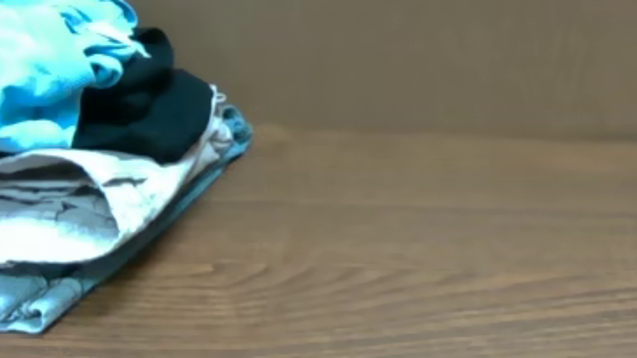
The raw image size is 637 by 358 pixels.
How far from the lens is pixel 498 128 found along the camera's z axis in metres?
0.615

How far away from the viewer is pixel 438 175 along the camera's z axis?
528mm

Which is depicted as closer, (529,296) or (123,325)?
(123,325)

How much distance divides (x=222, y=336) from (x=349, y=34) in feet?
1.107

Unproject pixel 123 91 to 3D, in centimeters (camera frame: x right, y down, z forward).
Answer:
(-13.1, -5.9, 40.3)

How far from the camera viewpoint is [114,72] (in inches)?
15.33

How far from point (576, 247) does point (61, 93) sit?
37.6 cm

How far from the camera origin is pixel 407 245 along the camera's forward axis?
1.404 ft

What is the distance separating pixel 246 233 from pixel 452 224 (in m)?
0.164

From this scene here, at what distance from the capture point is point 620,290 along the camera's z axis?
14.90 inches

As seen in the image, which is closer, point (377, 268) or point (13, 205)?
point (13, 205)

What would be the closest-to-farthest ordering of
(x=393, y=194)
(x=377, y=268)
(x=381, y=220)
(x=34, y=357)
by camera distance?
(x=34, y=357), (x=377, y=268), (x=381, y=220), (x=393, y=194)

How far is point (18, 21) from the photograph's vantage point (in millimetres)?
363

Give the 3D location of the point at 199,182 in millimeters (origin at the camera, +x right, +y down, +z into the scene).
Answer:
(-97, 3, 488)

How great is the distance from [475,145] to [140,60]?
34.1 centimetres

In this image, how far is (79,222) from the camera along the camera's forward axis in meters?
0.343

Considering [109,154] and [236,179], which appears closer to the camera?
[109,154]

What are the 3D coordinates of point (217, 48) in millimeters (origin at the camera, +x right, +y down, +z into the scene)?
(-98, -130, 582)

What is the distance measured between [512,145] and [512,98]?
51mm

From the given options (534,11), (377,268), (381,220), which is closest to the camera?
(377,268)

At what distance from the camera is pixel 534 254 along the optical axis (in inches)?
16.41

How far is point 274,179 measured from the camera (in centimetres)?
51.5

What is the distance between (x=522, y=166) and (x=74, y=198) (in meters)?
0.397
